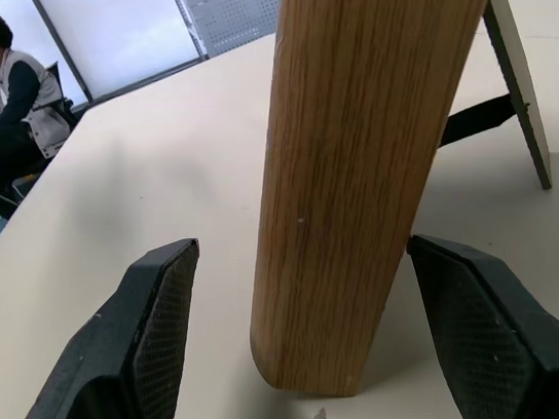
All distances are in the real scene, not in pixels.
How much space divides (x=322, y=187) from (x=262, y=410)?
69 mm

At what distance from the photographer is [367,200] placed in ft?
0.280

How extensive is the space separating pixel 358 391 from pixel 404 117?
0.241 ft

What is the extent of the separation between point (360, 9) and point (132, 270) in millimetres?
64

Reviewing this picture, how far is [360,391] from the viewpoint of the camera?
10.9 centimetres

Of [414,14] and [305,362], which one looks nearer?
[414,14]

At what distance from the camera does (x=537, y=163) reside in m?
0.141

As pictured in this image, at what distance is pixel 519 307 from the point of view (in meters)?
0.067

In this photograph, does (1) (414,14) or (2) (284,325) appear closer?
(1) (414,14)

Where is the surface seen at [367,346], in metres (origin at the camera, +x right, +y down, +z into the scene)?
(0.022, 0.034, 0.102)

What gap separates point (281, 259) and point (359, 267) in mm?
18

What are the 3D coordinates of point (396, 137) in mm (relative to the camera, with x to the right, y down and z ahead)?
(23, -14, 80)

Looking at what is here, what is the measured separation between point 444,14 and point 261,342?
0.085 m

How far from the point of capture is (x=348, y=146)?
8.1cm

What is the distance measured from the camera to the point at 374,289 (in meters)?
0.095

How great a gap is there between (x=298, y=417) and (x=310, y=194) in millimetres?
64

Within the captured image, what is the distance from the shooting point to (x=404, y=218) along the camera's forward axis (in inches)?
3.46

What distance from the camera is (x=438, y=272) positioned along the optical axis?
83mm

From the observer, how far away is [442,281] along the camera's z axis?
3.26 inches

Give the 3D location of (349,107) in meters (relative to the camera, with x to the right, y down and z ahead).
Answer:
(0.013, -0.020, 0.078)
